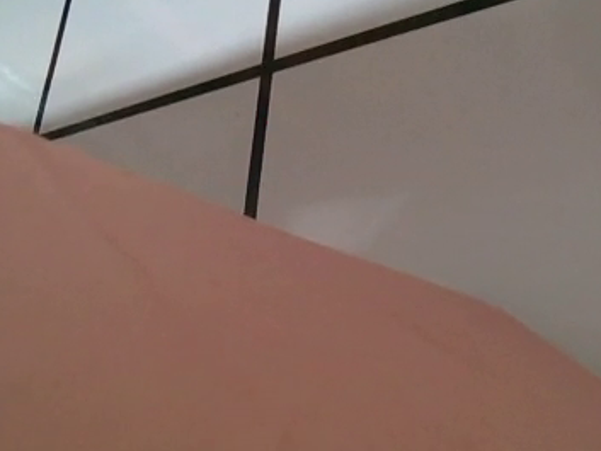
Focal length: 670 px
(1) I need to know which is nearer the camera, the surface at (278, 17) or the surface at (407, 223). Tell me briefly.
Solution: the surface at (407, 223)
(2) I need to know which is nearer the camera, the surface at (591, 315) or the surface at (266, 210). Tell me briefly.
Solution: the surface at (591, 315)
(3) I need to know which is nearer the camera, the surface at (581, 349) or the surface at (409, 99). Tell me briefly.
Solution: the surface at (581, 349)
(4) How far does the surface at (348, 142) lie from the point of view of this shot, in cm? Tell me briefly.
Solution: Somewhere near 15 cm.
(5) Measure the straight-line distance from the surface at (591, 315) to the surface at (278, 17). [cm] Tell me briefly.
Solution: 11 cm or so.
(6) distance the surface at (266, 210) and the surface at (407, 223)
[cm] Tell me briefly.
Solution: Roughly 4 cm in a straight line.
